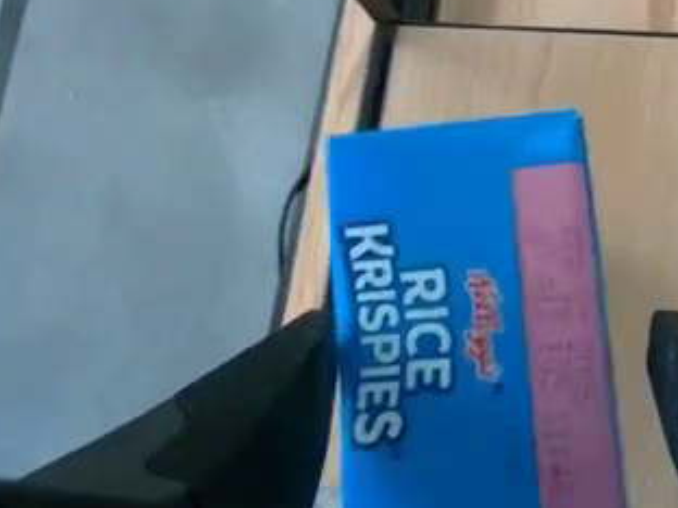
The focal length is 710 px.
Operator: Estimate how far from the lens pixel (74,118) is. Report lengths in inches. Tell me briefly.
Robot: The camera sees pixel (74,118) at a depth of 60.5 inches.
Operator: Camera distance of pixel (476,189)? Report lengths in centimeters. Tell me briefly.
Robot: Looking through the camera, pixel (476,189) is about 10.4 centimeters away.
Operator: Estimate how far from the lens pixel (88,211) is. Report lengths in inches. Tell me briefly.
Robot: From where the picture was taken, pixel (88,211) is about 58.6 inches away.
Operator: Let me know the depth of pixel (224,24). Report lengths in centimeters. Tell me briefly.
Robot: Pixel (224,24) has a depth from the camera of 141.1 centimeters.
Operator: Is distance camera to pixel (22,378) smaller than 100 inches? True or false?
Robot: true
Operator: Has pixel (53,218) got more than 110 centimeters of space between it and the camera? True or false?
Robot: true
